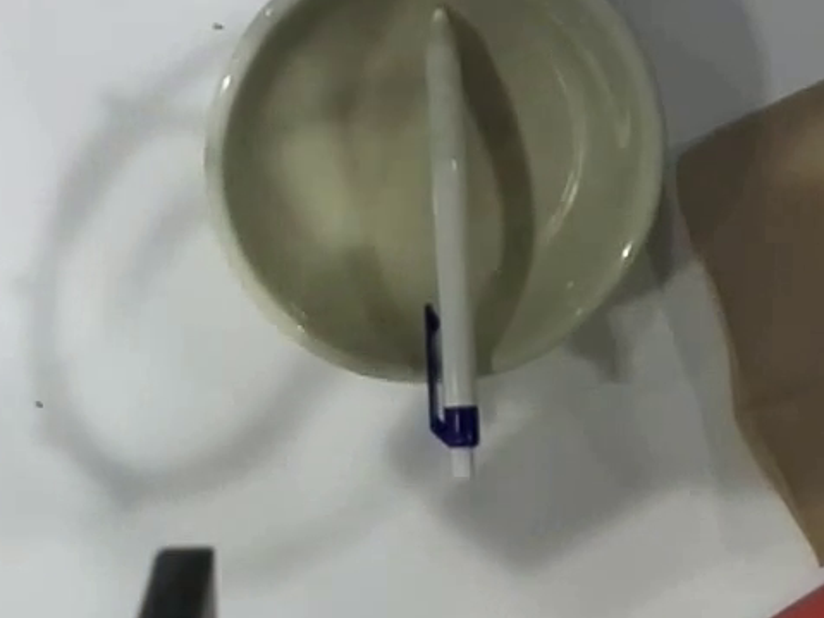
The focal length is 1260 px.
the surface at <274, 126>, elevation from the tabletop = 1.6cm
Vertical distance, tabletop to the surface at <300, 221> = 1.6cm
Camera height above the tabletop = 42.2cm
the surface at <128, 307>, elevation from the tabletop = 0.0cm
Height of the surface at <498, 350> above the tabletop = 5.7cm
